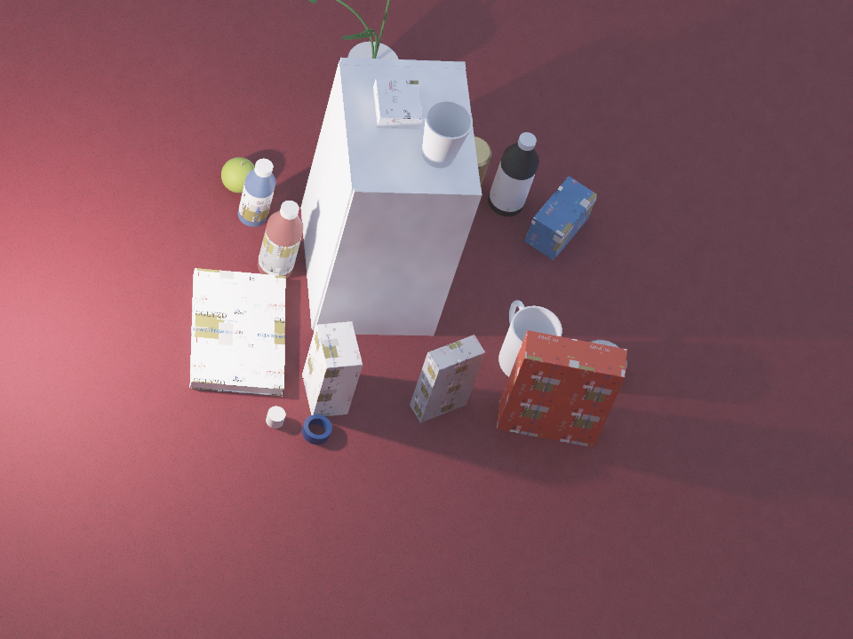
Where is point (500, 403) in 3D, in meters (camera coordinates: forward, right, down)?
(5.258, 0.125, 0.141)

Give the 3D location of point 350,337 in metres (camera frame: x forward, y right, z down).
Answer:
(5.105, -0.124, 0.030)

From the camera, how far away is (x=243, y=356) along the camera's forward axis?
5.209 metres

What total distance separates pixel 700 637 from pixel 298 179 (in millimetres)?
1076

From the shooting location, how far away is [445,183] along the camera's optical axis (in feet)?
16.347

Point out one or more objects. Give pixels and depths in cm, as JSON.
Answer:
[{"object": "bottle", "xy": [281, 241], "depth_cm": 523.3}]

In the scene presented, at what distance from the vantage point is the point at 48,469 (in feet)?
16.566

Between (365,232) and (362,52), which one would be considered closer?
(365,232)

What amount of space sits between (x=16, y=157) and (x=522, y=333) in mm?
919

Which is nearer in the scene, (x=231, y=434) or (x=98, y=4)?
(x=231, y=434)

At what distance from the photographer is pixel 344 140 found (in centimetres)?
501.7

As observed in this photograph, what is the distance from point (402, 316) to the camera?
5.266m

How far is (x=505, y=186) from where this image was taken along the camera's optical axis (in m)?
5.427

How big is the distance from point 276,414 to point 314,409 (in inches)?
2.52

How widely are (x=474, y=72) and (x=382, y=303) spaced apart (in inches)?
24.51

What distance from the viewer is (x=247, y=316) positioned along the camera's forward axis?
5.254 metres

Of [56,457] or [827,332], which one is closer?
[56,457]

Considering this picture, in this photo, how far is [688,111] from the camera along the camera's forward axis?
5697mm
